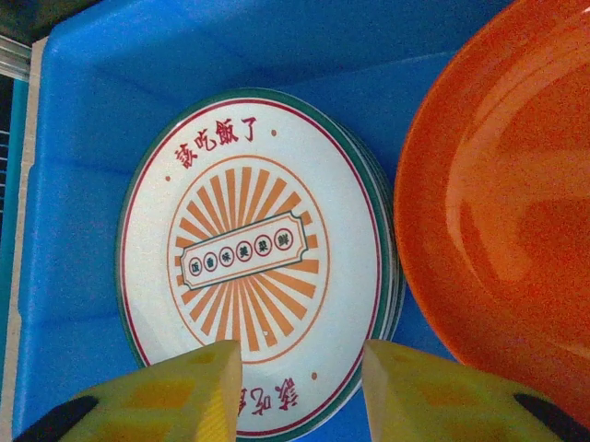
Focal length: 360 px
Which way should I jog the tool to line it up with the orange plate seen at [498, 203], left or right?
Right, that's it.
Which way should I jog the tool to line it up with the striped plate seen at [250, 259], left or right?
Left, that's it.
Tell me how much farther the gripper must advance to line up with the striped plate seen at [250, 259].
Around 9.7 cm forward.
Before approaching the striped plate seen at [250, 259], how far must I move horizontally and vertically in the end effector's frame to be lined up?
You'd move 2.6 cm left and 3.0 cm down.
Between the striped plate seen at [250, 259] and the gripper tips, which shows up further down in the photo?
In the photo, the gripper tips appear further down.
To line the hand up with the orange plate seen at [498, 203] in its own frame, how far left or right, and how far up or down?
Move the gripper 7.2 cm right and 2.1 cm up.
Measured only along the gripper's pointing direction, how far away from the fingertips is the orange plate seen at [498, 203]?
Around 5.4 cm to go.
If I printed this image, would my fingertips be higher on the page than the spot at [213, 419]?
Yes.
